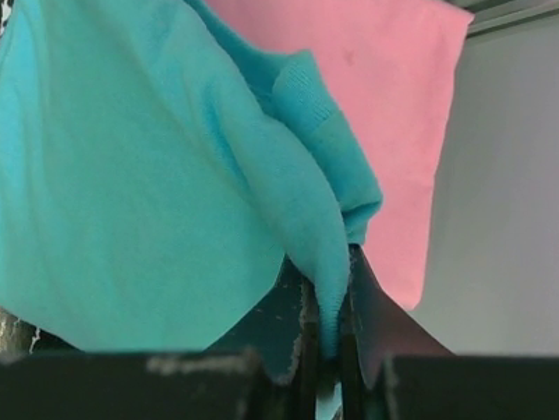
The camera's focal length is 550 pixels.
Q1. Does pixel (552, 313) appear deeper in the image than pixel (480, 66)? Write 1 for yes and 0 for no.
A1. 0

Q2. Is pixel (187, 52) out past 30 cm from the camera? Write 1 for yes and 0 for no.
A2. 0

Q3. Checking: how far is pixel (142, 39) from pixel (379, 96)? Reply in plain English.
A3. Close to 22 cm.

